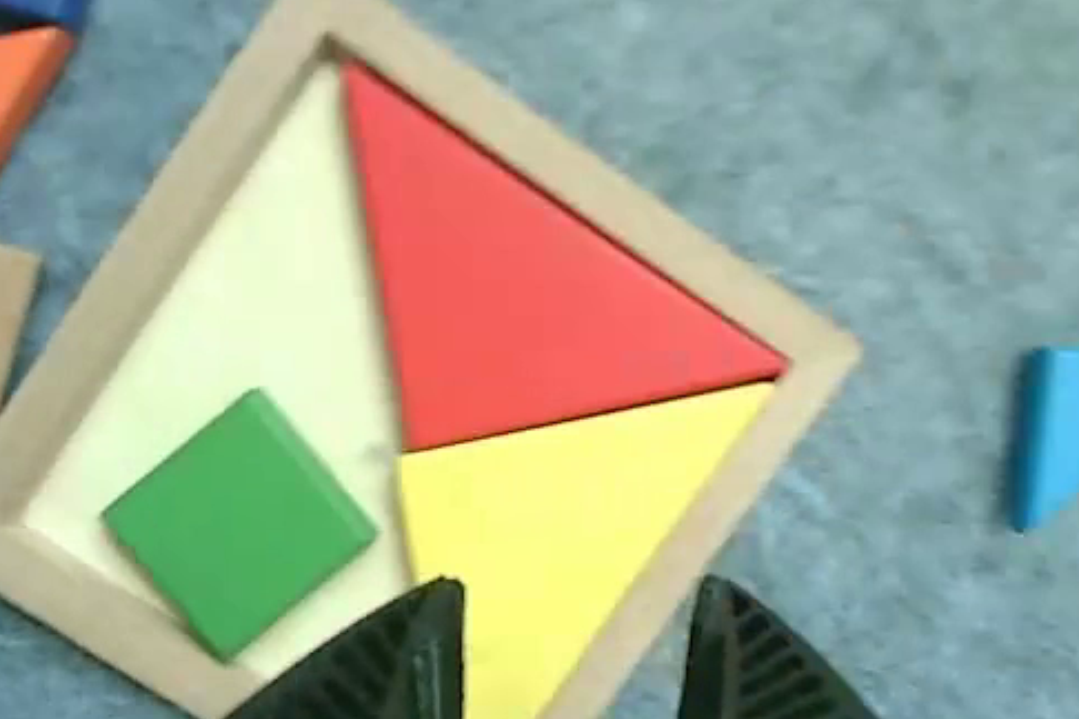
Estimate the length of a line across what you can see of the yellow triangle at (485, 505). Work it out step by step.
Physical size ≈ 4.4 cm
Edges: (413, 454), (617, 600)
Size in pixels = sqrt((617 - 413)^2 + (600 - 454)^2) = 251 px
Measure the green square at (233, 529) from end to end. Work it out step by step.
Physical size ≈ 3.5 cm
Edges: (162, 589), (317, 460)
Size in pixels = sqrt((317 - 162)^2 + (589 - 460)^2) = 202 px
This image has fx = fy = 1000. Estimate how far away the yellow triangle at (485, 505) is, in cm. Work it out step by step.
Depth = focal length * physical size / size in pixels = 1000 * 4.4 / 251 = 17.5 cm
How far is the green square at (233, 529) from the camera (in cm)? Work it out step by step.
Depth = focal length * physical size / size in pixels = 1000 * 3.5 / 202 = 17.3 cm
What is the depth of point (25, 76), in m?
0.169
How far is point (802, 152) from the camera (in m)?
0.180
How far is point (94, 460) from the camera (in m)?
0.180
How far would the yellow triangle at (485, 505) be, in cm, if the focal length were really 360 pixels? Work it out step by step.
Depth = focal length * physical size / size in pixels = 360 * 4.4 / 251 = 6.3 cm
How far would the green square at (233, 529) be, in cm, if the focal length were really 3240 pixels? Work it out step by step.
Depth = focal length * physical size / size in pixels = 3240 * 3.5 / 202 = 56.1 cm
